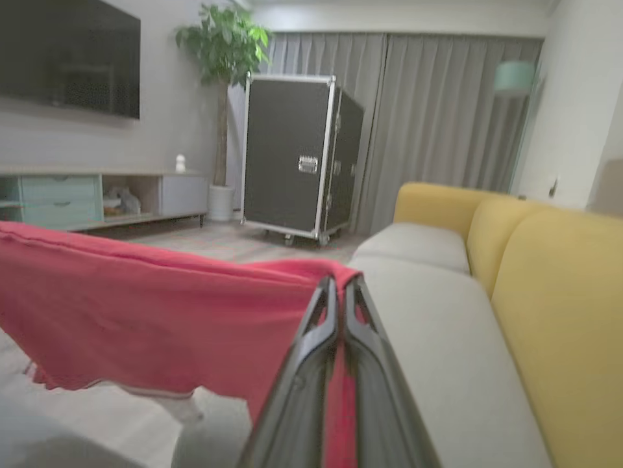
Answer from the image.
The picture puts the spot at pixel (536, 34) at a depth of 2.70 m.
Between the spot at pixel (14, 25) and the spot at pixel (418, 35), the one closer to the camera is the spot at pixel (14, 25).
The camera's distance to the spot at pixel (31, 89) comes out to 1.94 m.
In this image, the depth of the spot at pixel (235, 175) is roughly 3.74 m.
